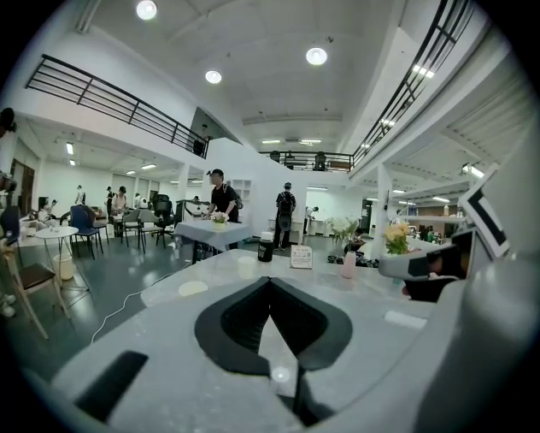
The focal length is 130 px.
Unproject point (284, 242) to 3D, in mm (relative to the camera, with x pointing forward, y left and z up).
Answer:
(3373, -395, -691)

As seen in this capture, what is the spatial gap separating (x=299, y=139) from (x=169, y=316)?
26.033ft

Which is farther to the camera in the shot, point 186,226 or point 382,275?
point 186,226

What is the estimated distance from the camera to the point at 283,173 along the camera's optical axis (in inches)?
154.44

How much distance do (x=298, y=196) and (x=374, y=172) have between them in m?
2.436

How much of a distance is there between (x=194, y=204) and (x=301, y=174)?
3398 mm

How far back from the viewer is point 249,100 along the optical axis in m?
4.469

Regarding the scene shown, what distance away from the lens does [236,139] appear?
6.009 m

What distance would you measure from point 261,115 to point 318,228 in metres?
6.170

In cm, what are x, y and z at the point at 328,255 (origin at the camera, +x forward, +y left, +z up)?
(303.9, -147.5, -98.7)

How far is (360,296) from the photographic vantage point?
0.387m

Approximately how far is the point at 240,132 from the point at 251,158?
3445mm

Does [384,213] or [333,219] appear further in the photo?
[384,213]

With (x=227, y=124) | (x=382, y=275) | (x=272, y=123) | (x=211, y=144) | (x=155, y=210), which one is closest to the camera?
(x=382, y=275)

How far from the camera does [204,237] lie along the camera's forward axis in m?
1.296

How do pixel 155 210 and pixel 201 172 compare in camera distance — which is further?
pixel 201 172

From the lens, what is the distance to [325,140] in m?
6.020

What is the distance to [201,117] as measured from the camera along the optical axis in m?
4.120

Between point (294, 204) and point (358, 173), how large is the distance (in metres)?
2.750

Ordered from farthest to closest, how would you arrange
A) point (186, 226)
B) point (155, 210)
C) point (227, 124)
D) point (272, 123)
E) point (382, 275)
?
point (272, 123) > point (227, 124) > point (155, 210) > point (186, 226) > point (382, 275)

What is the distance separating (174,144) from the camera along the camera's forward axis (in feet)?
10.608

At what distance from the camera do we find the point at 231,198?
205.1cm

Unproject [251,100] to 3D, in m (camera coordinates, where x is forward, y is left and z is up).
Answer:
(4.480, 0.804, 5.071)
